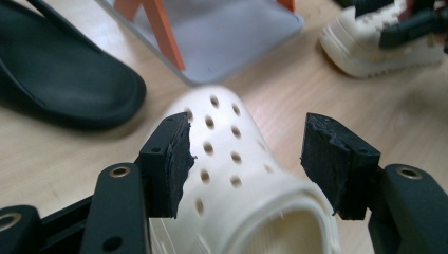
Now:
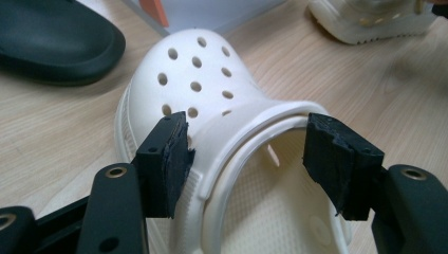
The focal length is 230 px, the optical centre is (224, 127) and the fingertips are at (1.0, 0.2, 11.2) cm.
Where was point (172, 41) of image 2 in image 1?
[187, 99]
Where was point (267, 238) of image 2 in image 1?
out of view
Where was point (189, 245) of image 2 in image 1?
out of view
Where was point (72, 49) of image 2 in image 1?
[100, 100]
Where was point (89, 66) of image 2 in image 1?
[114, 115]
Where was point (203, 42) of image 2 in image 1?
[215, 101]
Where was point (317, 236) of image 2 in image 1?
out of view
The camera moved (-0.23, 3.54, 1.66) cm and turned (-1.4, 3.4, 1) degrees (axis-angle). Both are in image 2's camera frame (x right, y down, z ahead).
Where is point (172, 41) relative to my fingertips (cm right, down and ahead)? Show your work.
In image 1: (187, 99)
Lens distortion: small
Without the rotation = (187, 99) rotated by (1.4, -3.4, -1) degrees = (172, 94)
Disparity in y = 94 - 41 = 53 px
Pixels from centre = 94 - 127 = -33 px
Depth = (focal length * move down - pixels from centre * move ahead) / disparity = (230 * 3.54 - (-33) * 1.66) / 53 = (814.2 - (-54.78)) / 53 = 868.98 / 53 = 16.4 cm
Right of the camera = (x - centre x) * depth / focal length = (172 - 224) * 16.4 / 230 = -3.7 cm
Down from the camera = (y - centre y) * depth / focal length = (41 - 127) * 16.4 / 230 = -6.1 cm
Offset = (right, down, depth) - fingertips = (-3.7, -6.1, 16.4) - (1.0, 0.2, 11.2) = (-4.7, -6.3, 5.2) cm
Would the fingertips close on that exact spot? no
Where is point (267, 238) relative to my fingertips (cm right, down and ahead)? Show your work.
In image 1: out of view, so can't triangulate
Estimated depth: about 16.1 cm
Right of the camera = (x - centre x) * depth / focal length = (267 - 224) * 16.1 / 230 = 3.0 cm
Down from the camera = (y - centre y) * depth / focal length = (238 - 127) * 16.1 / 230 = 7.8 cm
Offset = (right, down, depth) - fingertips = (3.0, 7.8, 16.1) - (1.0, 0.2, 11.2) = (2.0, 7.6, 4.9) cm
Would the fingertips close on that exact spot? no
